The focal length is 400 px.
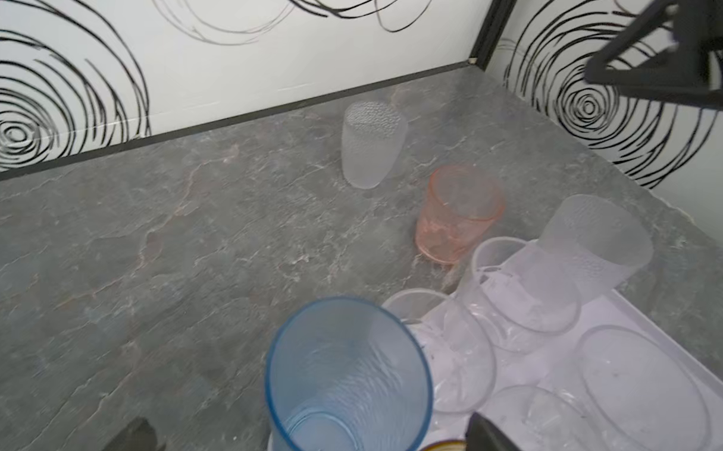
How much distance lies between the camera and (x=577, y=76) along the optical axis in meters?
0.695

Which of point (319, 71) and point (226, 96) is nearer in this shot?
point (226, 96)

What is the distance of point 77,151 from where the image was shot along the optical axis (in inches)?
18.14

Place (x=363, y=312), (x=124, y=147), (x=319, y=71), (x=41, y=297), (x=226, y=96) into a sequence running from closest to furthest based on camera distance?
(x=363, y=312), (x=41, y=297), (x=124, y=147), (x=226, y=96), (x=319, y=71)

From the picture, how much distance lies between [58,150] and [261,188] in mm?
258

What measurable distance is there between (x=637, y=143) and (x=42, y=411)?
795 millimetres

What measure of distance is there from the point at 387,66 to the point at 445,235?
38.6cm

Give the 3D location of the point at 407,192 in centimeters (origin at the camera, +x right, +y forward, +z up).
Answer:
(5.5, 50.6, 3.9)

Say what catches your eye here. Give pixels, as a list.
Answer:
- blue glass [346, 400]

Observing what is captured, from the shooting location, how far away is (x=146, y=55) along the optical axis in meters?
0.445

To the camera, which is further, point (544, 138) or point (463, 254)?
point (544, 138)

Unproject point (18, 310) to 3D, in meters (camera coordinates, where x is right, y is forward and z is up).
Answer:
(-0.295, 0.313, -0.069)

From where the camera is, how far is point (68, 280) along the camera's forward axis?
34.0 centimetres

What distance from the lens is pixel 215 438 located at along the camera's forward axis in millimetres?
295

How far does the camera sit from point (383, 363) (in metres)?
0.248

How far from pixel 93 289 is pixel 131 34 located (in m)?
0.273

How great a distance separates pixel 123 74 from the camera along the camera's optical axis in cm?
44.1

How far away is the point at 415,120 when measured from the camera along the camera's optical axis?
0.609 meters
